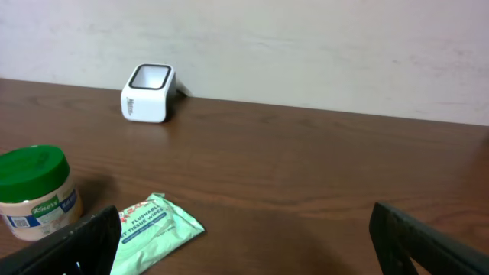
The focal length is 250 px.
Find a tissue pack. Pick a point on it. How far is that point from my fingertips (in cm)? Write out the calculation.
Where the fingertips would meet: at (241, 227), depth ≈ 9.5 cm
Tissue pack: at (153, 229), depth ≈ 24.9 cm
Ahead = object depth − fingertip depth = 24.9 − 9.5 = 15.4 cm
Right of the fingertips ≈ -9.0 cm
Down from the fingertips ≈ 5.9 cm
Distance = √(ahead² + right² + down²) = √(15.4² + (-9.0)² + 5.9²) = 18.8 cm
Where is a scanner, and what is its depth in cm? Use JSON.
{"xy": [147, 93], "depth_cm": 46.2}
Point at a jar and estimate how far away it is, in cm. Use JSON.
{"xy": [34, 191], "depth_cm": 22.6}
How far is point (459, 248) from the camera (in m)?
0.06
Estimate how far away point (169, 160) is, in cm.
39.1
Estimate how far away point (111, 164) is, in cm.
37.4
